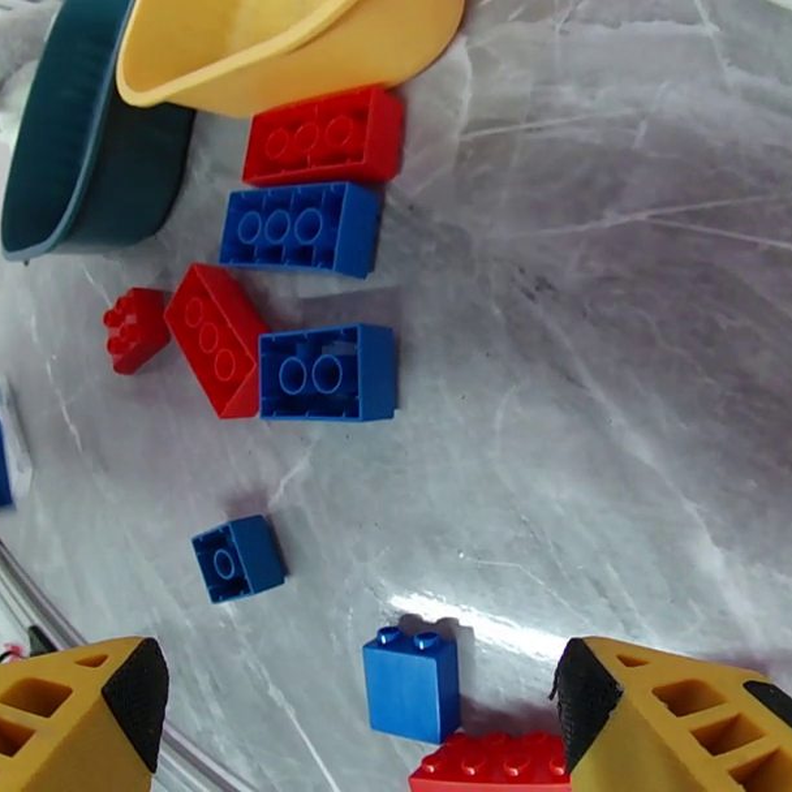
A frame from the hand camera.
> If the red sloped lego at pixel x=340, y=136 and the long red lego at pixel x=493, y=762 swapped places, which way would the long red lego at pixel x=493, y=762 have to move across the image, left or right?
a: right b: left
b: left
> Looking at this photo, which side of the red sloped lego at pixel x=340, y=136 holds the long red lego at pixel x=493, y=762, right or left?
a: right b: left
a: right
